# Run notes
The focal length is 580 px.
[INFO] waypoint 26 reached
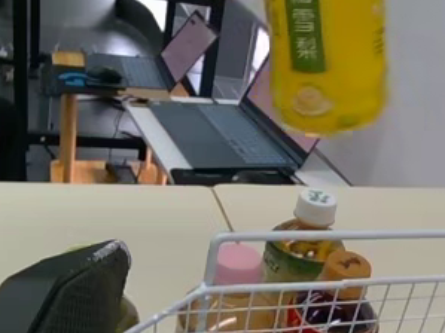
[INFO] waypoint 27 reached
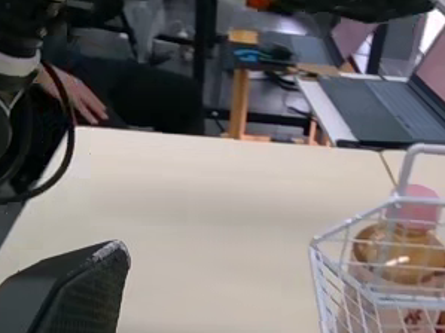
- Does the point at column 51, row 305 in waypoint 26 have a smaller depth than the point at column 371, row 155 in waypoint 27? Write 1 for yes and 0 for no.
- 1
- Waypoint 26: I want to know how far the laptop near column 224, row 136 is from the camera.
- Approx. 45.7 in
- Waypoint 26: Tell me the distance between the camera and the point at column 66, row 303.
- Approx. 2.9 in
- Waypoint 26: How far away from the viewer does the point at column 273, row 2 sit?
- Approx. 9.6 in
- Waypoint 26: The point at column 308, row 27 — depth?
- Approx. 9.4 in
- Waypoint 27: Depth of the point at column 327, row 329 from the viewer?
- Approx. 7.9 in
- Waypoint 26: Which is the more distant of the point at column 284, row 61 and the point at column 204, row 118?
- The point at column 204, row 118
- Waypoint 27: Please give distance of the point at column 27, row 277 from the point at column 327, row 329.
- Approx. 5.6 in
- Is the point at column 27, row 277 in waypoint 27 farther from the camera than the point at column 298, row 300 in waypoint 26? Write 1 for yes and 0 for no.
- 0
